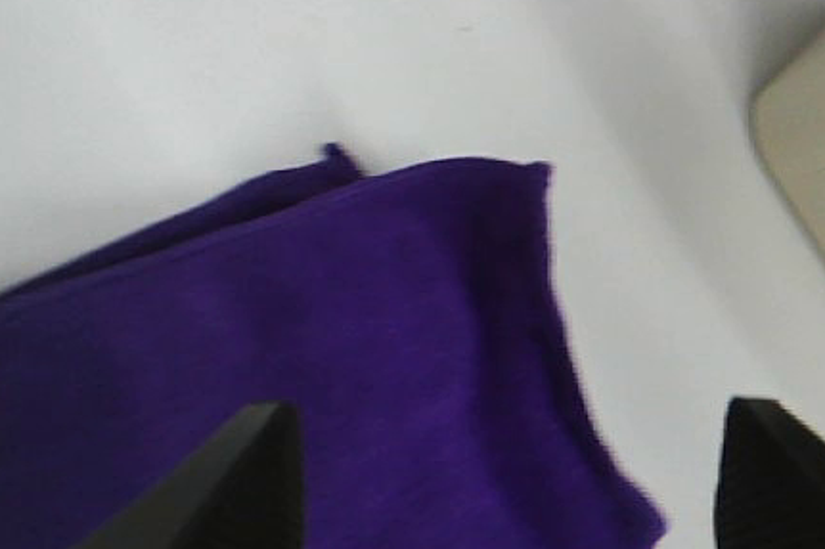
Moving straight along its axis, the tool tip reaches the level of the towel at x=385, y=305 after fifteen centimetres.
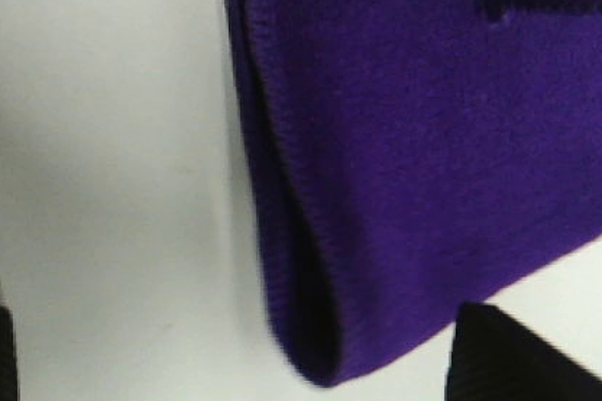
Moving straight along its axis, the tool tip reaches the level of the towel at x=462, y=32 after seven centimetres.
